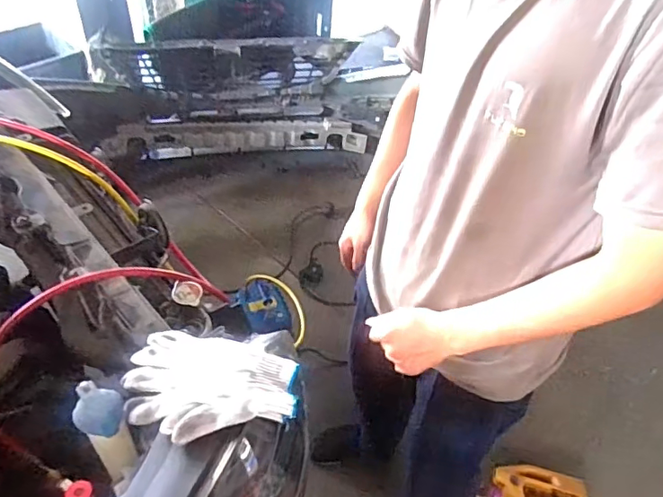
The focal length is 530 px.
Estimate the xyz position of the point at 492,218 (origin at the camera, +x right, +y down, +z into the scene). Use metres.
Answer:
(0.191, -0.036, 0.628)

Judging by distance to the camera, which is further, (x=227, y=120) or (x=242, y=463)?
(x=227, y=120)

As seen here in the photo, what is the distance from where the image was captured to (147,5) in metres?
2.22

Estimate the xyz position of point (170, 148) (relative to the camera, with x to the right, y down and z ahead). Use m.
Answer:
(-0.669, -0.416, 2.194)

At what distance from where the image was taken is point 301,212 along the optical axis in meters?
2.21

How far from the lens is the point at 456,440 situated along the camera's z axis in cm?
92.8

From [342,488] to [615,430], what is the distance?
3.225ft

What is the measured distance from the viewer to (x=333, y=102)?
2344 millimetres

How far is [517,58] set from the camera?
0.54 meters

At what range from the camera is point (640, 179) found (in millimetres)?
476

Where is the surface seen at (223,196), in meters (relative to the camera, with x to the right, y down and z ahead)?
(-0.461, -0.220, 2.253)

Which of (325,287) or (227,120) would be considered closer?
(325,287)

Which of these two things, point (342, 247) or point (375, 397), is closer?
point (342, 247)

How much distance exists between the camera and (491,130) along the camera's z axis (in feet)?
1.91

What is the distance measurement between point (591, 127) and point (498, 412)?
54.9 centimetres

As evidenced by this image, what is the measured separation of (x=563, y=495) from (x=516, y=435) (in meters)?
0.21

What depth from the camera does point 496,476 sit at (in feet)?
4.72

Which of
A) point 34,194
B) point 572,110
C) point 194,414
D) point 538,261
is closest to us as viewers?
point 572,110

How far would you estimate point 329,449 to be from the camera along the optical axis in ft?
4.66

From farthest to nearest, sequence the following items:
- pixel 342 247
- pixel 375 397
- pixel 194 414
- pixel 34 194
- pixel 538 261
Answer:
pixel 375 397 → pixel 342 247 → pixel 34 194 → pixel 538 261 → pixel 194 414

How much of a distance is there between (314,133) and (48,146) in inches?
58.22

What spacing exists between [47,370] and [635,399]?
1.80 metres

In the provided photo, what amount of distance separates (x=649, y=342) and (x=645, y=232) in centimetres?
159.5
